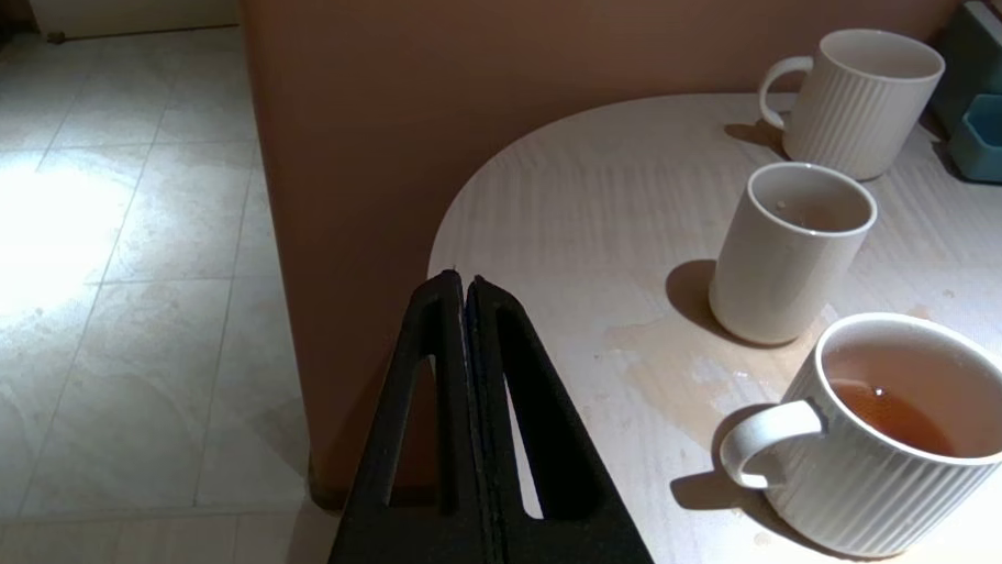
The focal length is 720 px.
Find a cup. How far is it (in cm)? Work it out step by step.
Location: (782, 255)
Edge pixels: (742, 340), (828, 168)
Size in pixels = sqrt((828 - 742)**2 + (340 - 168)**2) = 192 px
Actual size ~ 11.8 cm
Depth = focal length * actual size / size in pixels = 720 * 11.8 / 192 = 44.2 cm
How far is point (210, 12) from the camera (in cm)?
267.7
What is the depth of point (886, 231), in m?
0.57
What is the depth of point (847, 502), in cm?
32.8
